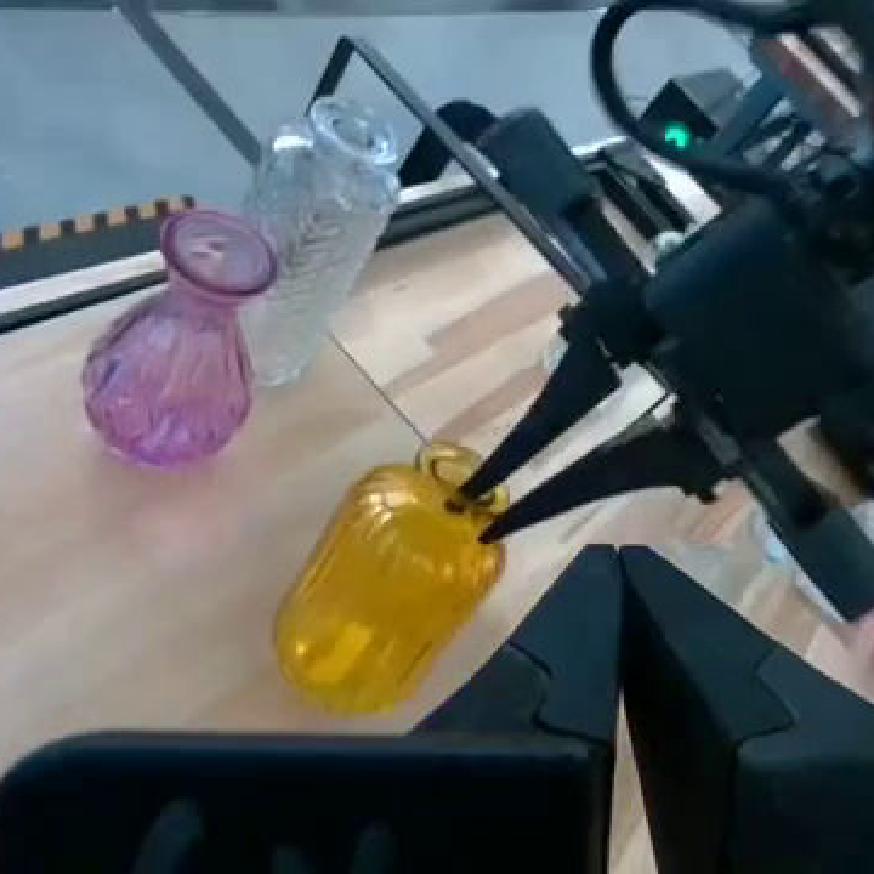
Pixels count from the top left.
An arrow in the image starts at the yellow vase located at 399,574 and ends at the pink vase located at 168,367. Ignoring vertical movement, which way does it point, right or left?
left
Would a coin placed midway between the pink vase located at 168,367 and the yellow vase located at 399,574 be on the right of the yellow vase located at 399,574 in the photo?
no
